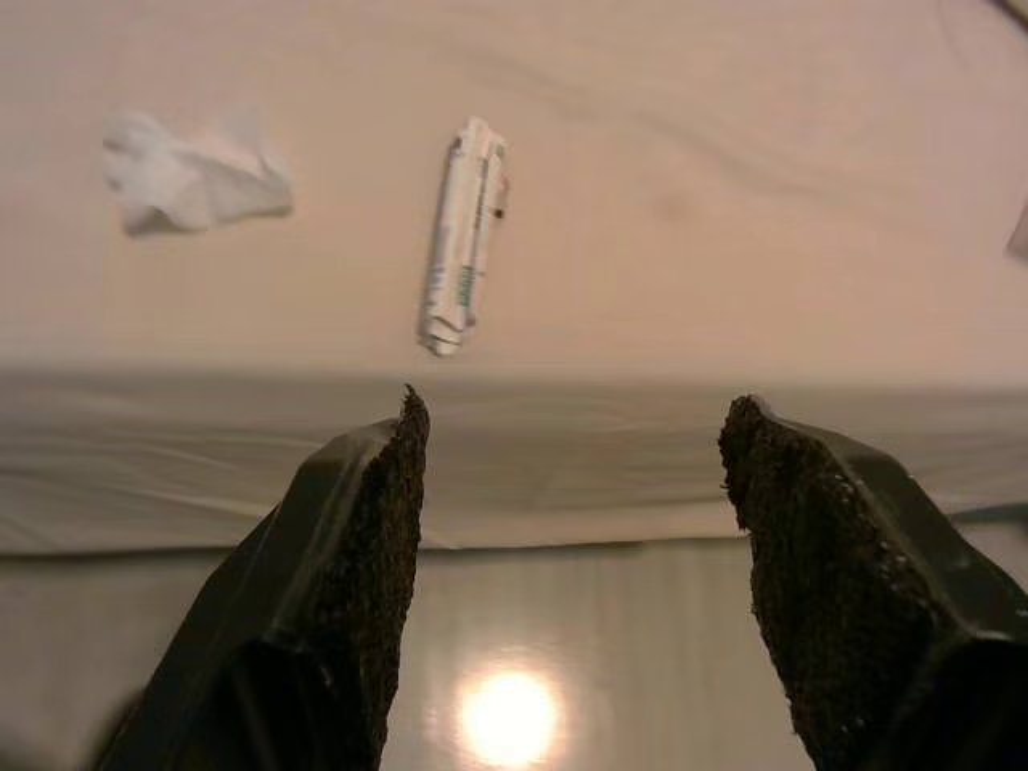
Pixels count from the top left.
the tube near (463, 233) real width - 3.1 centimeters.
